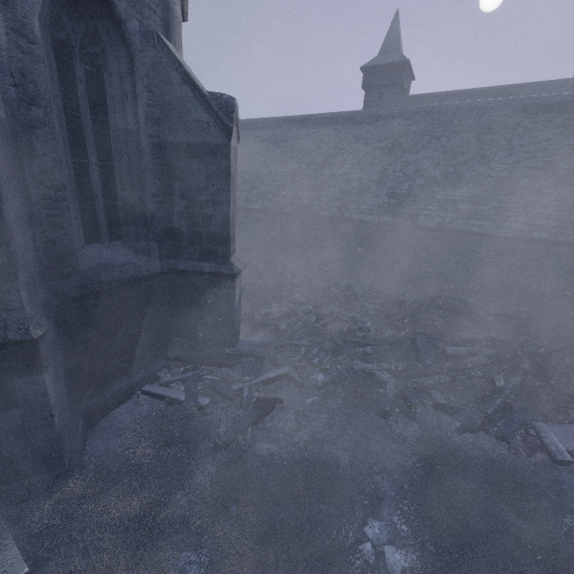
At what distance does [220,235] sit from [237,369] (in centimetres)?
299

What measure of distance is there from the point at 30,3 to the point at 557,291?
15.1 metres

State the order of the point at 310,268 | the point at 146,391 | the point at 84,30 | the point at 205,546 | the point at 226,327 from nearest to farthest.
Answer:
the point at 205,546 < the point at 84,30 < the point at 146,391 < the point at 226,327 < the point at 310,268

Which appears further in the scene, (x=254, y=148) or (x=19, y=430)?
(x=254, y=148)

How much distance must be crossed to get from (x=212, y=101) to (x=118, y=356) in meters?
4.72

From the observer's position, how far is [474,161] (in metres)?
13.1

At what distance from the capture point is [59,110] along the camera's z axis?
393 cm

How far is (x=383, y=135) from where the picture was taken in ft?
53.7

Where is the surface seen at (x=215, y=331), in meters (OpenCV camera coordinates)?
(-1.53, 0.95, 6.16)

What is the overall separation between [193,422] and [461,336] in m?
7.20

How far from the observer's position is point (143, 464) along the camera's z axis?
153 inches

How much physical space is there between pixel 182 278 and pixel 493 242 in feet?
38.0

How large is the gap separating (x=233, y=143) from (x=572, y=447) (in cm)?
790

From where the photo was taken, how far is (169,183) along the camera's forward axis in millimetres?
5387

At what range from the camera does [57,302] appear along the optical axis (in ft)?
12.9

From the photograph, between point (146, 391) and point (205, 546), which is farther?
point (146, 391)

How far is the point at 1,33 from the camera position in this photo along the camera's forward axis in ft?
10.0

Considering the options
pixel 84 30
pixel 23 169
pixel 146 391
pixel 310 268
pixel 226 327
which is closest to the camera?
pixel 23 169

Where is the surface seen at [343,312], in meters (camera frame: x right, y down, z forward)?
(1.73, 0.79, 8.86)

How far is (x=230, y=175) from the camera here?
5.27 m

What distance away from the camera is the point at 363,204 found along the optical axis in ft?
45.4

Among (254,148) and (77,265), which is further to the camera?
(254,148)

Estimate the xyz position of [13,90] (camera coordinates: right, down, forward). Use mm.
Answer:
(-3080, -2213, 3227)
